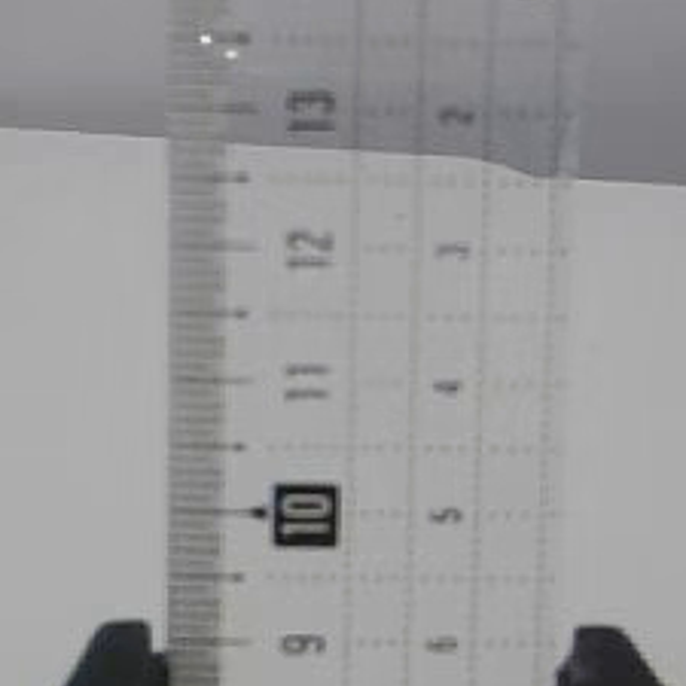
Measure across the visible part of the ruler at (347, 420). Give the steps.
Physical span ≈ 2.8 cm
Edge pixels: (169, 420), (556, 422)
Span in pixels = √((556 − 169)² + (422 − 420)²) = 387 px
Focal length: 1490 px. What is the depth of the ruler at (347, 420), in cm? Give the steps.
Depth = focal length × physical span ÷ span in pixels = 1490 × 2.8 ÷ 387 = 10.8 cm
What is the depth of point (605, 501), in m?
0.514
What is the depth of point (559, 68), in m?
0.106
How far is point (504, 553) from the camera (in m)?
0.111
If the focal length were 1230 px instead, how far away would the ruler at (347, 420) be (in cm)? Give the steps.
Depth = focal length × physical span ÷ span in pixels = 1230 × 2.8 ÷ 387 = 8.9 cm
